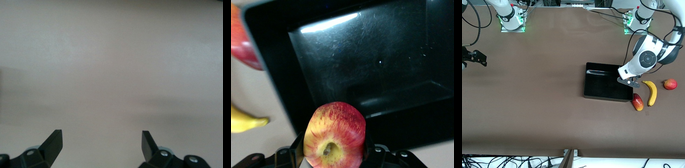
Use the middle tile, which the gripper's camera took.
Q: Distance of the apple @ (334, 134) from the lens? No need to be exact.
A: ~12 cm
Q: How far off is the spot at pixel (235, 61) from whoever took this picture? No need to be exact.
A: ~25 cm
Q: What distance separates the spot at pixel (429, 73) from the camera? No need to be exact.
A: ~26 cm
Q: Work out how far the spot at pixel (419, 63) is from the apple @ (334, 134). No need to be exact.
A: ~22 cm
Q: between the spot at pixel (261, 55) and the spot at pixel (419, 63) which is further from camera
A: the spot at pixel (419, 63)
